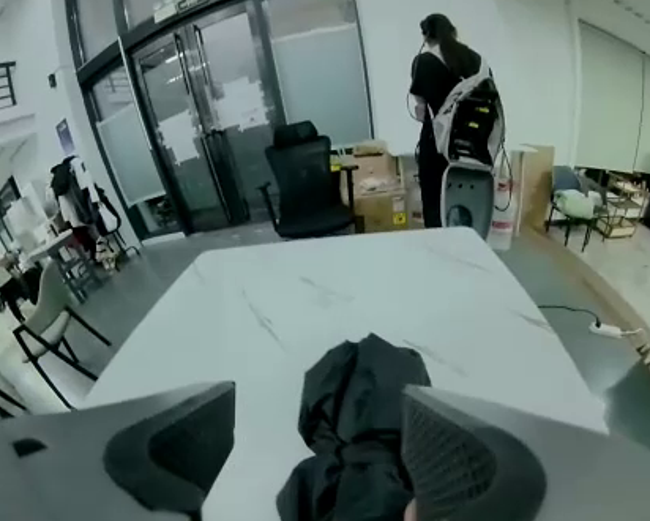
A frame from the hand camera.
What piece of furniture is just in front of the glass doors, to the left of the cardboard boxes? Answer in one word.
Chair
Could you estimate how far the tabletop seen at column 291, row 297 is from the camera? (in m)
0.41
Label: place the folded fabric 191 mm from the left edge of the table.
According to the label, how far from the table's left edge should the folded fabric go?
191 mm
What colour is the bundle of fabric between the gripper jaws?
Black
How far is it from point column 142, row 172 over to the tabletop seen at column 291, row 297? (in m)
3.58
Could you estimate how far point column 417, row 318 is from the camera? (in m)
0.33
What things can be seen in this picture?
A white table with a bundle of black fabric, gripper jaws, chairs, cardboard boxes, glass doors and a person wearing a backpack.
